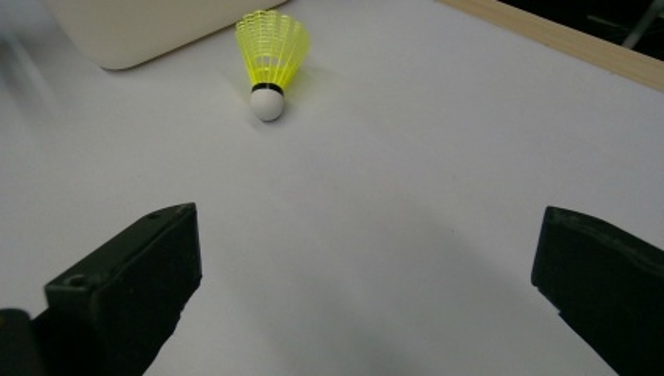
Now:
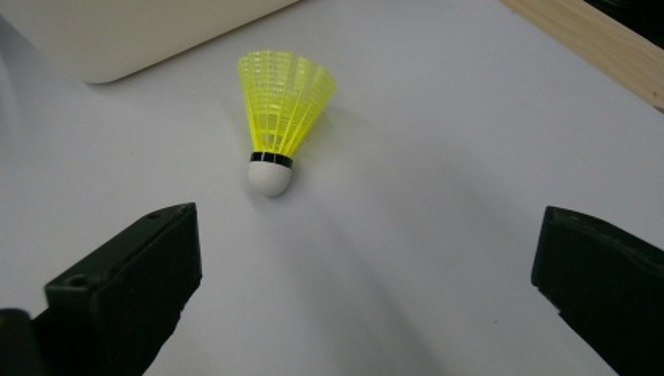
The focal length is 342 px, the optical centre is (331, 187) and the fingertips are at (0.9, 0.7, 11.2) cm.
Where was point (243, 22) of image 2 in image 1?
[234, 20]
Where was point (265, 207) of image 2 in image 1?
[265, 130]
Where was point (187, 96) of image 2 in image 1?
[192, 71]
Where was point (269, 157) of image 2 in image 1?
[266, 86]
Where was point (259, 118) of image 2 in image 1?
[255, 60]
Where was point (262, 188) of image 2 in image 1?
[261, 110]
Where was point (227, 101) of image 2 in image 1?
[226, 71]
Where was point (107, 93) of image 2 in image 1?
[124, 77]
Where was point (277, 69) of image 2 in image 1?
[267, 23]
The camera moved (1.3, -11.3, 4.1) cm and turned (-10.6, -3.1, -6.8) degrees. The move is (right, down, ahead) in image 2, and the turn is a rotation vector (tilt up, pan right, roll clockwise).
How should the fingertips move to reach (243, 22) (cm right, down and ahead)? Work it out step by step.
Match in image 1: (234, 20)
Lens distortion: small
Corrected for the turn = (234, 20) rotated by (10.6, 3.1, 6.8) degrees = (270, -75)
Parallax in y = -75 - 22 = -97 px
Pixels from centre = -75 - 187 = -262 px
Depth = (focal length * move down - pixels from centre * move ahead) / parallax = (342 * (-11.3) - (-262) * 4.1) / (-97) = (-3864.6 - (-1074.2)) / (-97) = -2790.4 / (-97) = 28.8 cm
Right of the camera = (x - centre x) * depth / focal length = (243 - 331) * 28.8 / 342 = -7.4 cm
Down from the camera = (y - centre y) * depth / focal length = (22 - 187) * 28.8 / 342 = -13.9 cm
Offset = (right, down, depth) - fingertips = (-7.4, -13.9, 28.8) - (0.9, 0.7, 11.2) = (-8.3, -14.6, 17.6) cm
If I closed now, would that point be between the fingertips? no
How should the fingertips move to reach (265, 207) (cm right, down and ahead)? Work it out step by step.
Match in image 1: (265, 130)
Lens distortion: small
Corrected for the turn = (265, 130) rotated by (10.6, 3.1, 6.8) degrees = (292, 56)
Parallax in y = 56 - 207 = -151 px
Pixels from centre = 56 - 187 = -131 px
Depth = (focal length * move down - pixels from centre * move ahead) / parallax = (342 * (-11.3) - (-131) * 4.1) / (-151) = (-3864.6 - (-537.1)) / (-151) = -3327.5 / (-151) = 22.0 cm
Right of the camera = (x - centre x) * depth / focal length = (265 - 331) * 22.0 / 342 = -4.2 cm
Down from the camera = (y - centre y) * depth / focal length = (207 - 187) * 22.0 / 342 = 1.3 cm
Offset = (right, down, depth) - fingertips = (-4.2, 1.3, 22.0) - (0.9, 0.7, 11.2) = (-5.1, 0.6, 10.8) cm
If I closed now, would that point be between the fingertips? no
